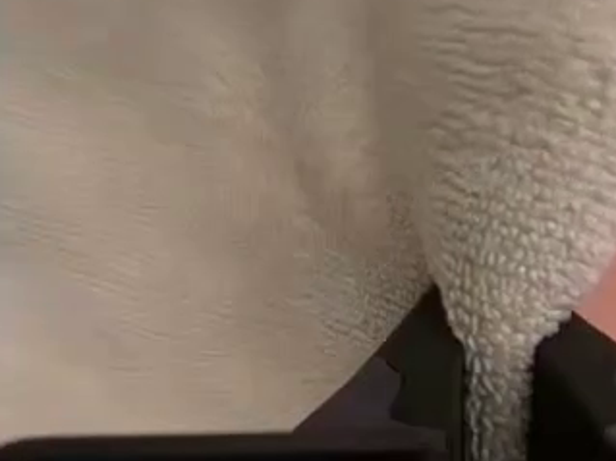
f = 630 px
I need to know: is the spot at pixel (344, 60) nearer the camera than the spot at pixel (549, 380) is? Write 1 for yes and 0 for no.
=> 0
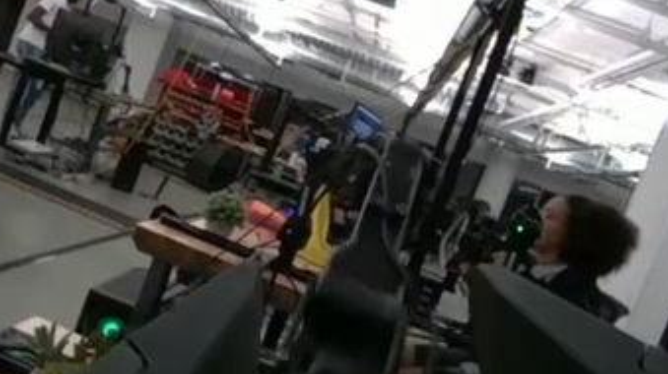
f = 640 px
I need to know: is the spot at pixel (48, 166) nearer the camera than the spot at pixel (665, 284) is? Write 1 for yes and 0 for no.
=> 0
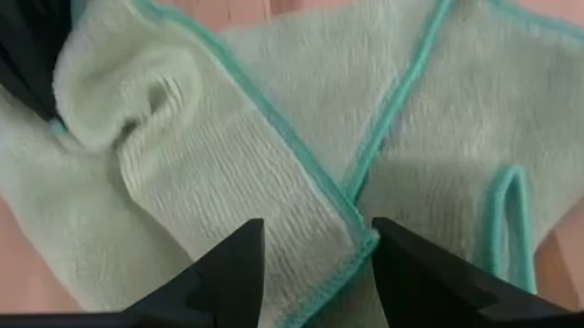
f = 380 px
I need to know: is the spot at pixel (160, 326) nearer the camera than the spot at pixel (230, 70) is? Write 1 for yes and 0 for no.
=> 1
